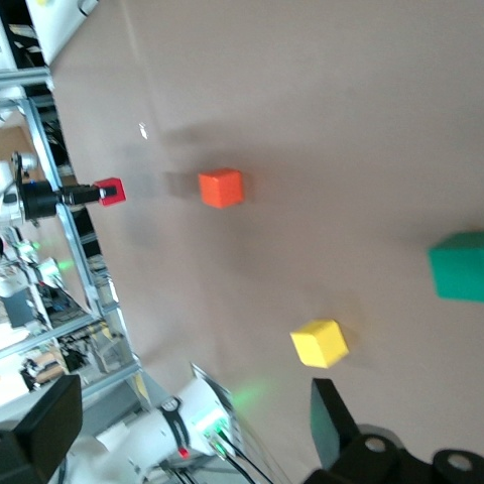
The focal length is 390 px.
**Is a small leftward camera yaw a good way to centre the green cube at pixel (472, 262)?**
no

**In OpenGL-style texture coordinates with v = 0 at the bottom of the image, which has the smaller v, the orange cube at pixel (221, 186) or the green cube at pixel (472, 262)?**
the green cube

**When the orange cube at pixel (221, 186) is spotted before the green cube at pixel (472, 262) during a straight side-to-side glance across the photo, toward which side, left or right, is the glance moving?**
right

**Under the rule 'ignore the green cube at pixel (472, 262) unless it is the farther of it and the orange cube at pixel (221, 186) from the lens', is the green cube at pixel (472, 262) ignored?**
yes

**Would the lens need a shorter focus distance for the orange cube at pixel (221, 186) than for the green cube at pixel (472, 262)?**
no

